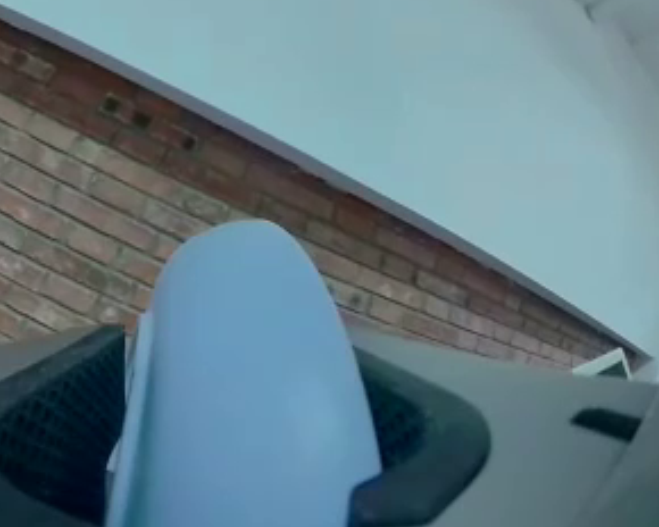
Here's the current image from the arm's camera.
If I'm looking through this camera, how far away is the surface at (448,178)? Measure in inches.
35.2 inches

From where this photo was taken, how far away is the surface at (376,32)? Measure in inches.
29.5 inches

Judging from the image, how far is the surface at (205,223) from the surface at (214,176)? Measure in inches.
4.4 inches

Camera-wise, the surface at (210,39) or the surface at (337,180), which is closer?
the surface at (210,39)

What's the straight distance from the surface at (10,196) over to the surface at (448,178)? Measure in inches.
41.1 inches

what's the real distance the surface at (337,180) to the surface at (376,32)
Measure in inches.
15.3 inches

